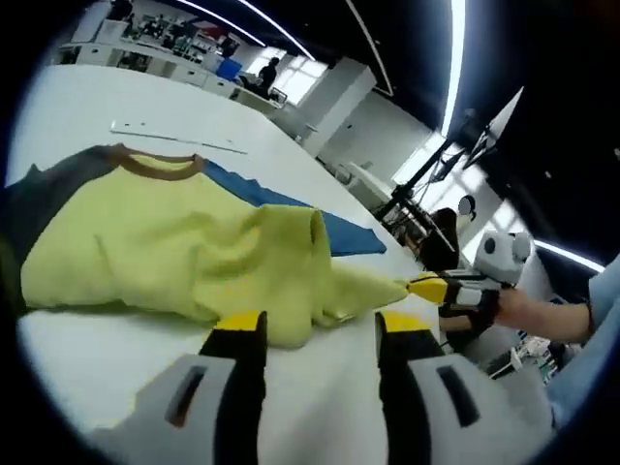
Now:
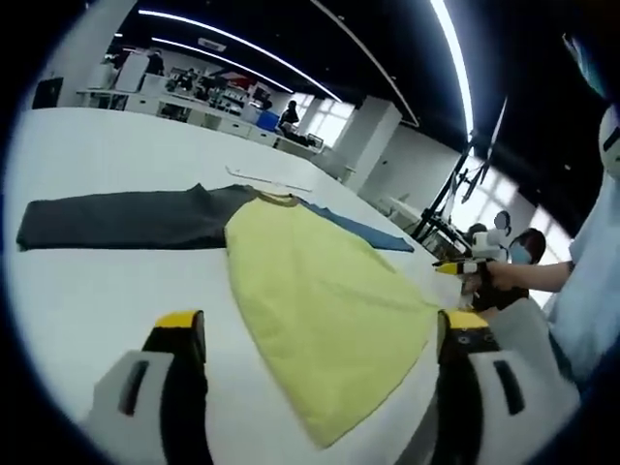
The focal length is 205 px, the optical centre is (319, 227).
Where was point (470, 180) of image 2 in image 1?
[445, 161]
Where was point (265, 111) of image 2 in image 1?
[227, 59]
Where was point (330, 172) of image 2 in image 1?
[288, 130]
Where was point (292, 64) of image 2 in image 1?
[270, 16]
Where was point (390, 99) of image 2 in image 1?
[368, 63]
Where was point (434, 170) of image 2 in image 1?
[401, 141]
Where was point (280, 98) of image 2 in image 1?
[251, 51]
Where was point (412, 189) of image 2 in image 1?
[375, 157]
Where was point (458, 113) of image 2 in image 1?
[440, 90]
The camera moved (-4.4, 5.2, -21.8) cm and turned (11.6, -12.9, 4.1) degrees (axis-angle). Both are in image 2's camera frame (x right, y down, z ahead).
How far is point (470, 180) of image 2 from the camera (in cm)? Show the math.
In image 1: (445, 161)
Lens distortion: too large to triangulate
Estimated depth ≈ 156.4 cm
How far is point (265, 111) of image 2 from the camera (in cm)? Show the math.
In image 1: (227, 59)
Lens distortion: too large to triangulate
Estimated depth ≈ 226.8 cm
